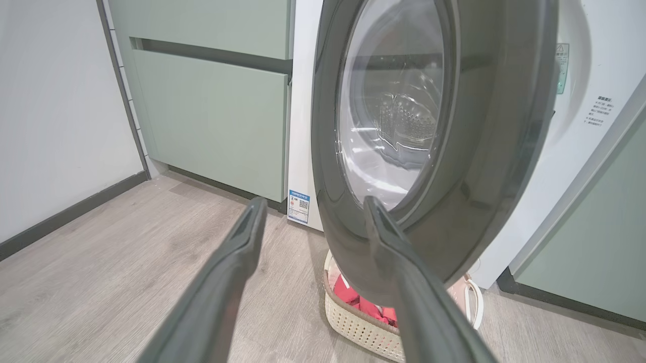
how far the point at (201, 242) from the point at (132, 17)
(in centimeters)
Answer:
66.2 centimeters
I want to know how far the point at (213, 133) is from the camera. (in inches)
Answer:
29.8 inches
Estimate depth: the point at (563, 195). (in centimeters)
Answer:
49.7 centimeters
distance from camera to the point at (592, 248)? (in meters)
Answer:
0.506 meters
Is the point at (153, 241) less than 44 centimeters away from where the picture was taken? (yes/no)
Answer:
no
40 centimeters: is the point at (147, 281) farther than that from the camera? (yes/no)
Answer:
yes
